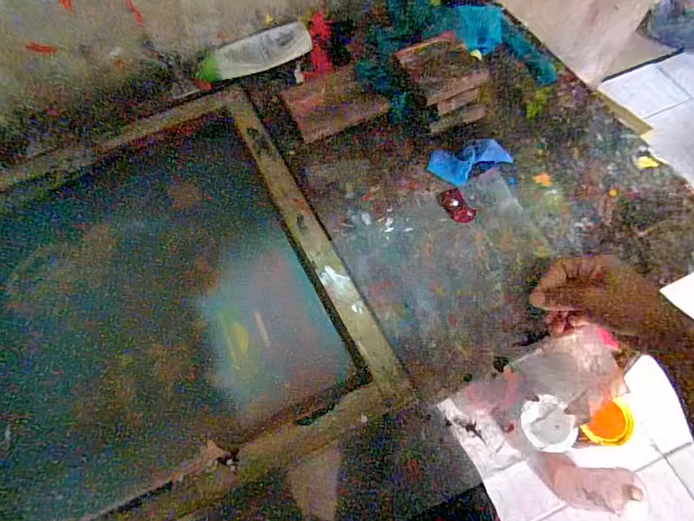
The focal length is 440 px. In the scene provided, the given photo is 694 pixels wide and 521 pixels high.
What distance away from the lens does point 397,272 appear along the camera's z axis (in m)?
0.523

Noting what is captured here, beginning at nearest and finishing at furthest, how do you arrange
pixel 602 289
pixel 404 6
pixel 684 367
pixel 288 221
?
pixel 684 367 < pixel 602 289 < pixel 288 221 < pixel 404 6

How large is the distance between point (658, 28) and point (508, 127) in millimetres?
1255

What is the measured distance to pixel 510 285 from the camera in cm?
51.5

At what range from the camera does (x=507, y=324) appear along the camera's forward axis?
495mm

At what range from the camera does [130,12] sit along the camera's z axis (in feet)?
1.819

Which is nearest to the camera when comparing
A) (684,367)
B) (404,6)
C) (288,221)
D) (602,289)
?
(684,367)

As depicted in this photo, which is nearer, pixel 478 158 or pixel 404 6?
pixel 478 158

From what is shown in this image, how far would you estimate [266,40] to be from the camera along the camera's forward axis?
641 millimetres

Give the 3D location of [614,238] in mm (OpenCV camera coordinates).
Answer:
(312, -27, 544)

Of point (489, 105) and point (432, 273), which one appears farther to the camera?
point (489, 105)

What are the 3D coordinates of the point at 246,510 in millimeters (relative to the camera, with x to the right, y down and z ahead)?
(-99, 246, 433)

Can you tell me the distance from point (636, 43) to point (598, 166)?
120.7 cm

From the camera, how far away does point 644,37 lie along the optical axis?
146.7cm

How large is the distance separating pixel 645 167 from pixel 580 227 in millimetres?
133

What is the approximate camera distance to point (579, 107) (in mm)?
631

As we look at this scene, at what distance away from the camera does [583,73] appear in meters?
1.093

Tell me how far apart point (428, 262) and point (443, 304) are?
5.3 cm

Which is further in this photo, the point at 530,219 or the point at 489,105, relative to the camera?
the point at 489,105

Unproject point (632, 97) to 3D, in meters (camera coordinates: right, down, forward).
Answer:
(0.925, -0.533, 1.512)

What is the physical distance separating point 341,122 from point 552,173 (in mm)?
278

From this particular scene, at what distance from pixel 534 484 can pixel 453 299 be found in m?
0.729

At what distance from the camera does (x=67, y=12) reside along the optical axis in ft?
1.719
